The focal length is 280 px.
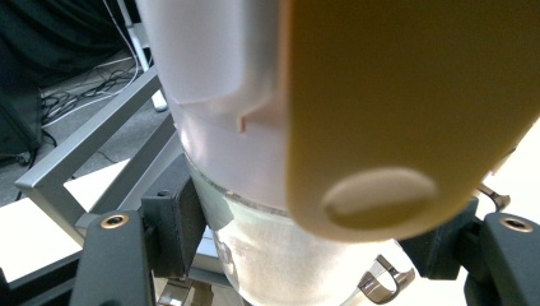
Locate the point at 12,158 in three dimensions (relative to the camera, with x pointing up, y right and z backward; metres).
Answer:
(-0.025, -1.203, -1.279)

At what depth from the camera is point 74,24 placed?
1637mm

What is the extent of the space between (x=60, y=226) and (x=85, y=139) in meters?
0.051

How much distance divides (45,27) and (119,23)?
385 millimetres

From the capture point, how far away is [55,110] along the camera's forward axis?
5.318ft

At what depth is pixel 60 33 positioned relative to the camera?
63.14 inches

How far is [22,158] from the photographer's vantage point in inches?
50.69

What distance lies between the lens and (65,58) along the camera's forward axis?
169.8cm

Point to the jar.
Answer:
(255, 262)

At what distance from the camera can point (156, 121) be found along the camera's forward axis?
154.4cm

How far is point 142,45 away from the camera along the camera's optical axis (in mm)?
1596

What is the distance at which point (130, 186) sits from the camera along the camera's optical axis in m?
0.197

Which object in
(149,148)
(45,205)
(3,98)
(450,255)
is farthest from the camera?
(3,98)

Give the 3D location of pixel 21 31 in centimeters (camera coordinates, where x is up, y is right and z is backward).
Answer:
(67.2, -137.3, -151.6)

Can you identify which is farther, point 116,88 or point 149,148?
point 116,88

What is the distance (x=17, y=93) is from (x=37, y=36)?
46.2cm

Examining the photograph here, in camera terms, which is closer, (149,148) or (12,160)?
(149,148)
